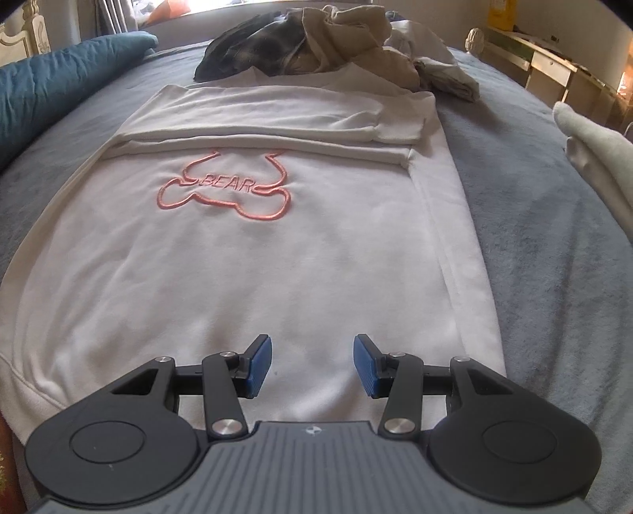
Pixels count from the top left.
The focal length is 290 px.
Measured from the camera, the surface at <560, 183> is 29.6 cm away.
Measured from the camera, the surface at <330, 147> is 29.1 cm away.
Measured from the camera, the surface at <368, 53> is 39.0 cm away.
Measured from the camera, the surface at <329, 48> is 39.2 cm away.
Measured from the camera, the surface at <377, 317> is 19.4 cm away.
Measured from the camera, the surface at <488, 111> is 41.7 cm away.
